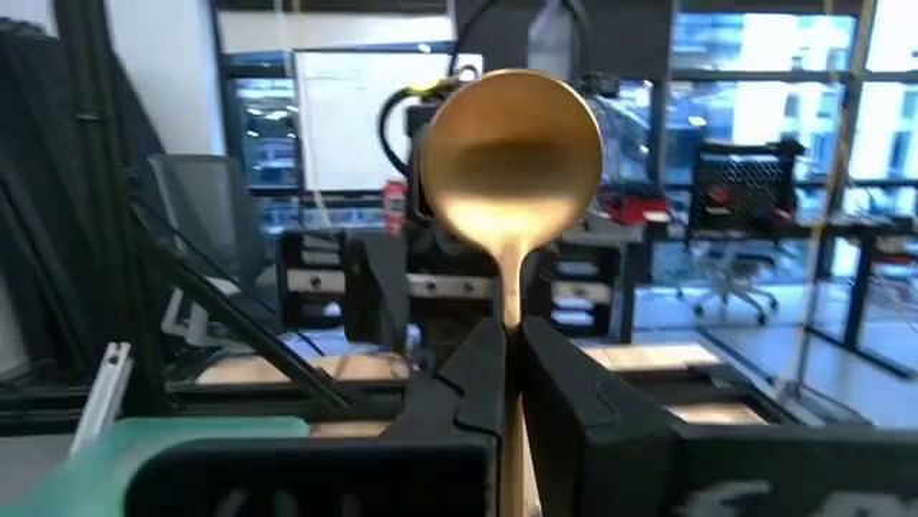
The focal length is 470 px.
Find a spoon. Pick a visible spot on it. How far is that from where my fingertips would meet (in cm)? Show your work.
Where the fingertips would meet: at (513, 337), depth ≈ 10.9 cm
Spoon: at (511, 152), depth ≈ 10.8 cm
Ahead = object depth - fingertip depth = 10.8 - 10.9 = -0.1 cm
Right of the fingertips ≈ -0.1 cm
Down from the fingertips ≈ -4.3 cm
Total distance = sqrt(ahead^2 + right^2 + down^2) = sqrt((-0.1)^2 + (-0.1)^2 + (-4.3)^2) = 4.3 cm
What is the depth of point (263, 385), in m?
0.594
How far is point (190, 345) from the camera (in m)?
1.701
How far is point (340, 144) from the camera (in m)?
3.201
